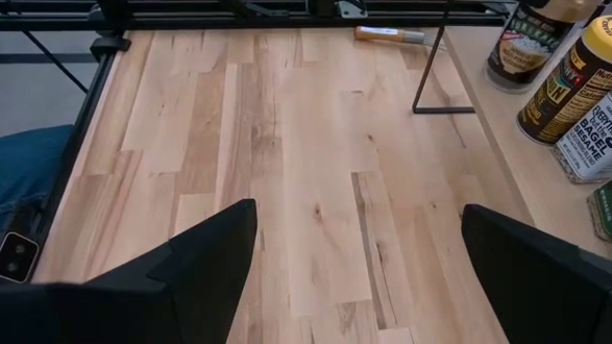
Input: If a vertical line through the gripper splits the frame and I delete the piece lacking the tan-lidded jar at pixel (538, 26), is it the left or right piece that gets deleted?
Output: left
Input: Would turning the camera left swing it toward or away from the tan-lidded jar at pixel (538, 26)?
Output: away from
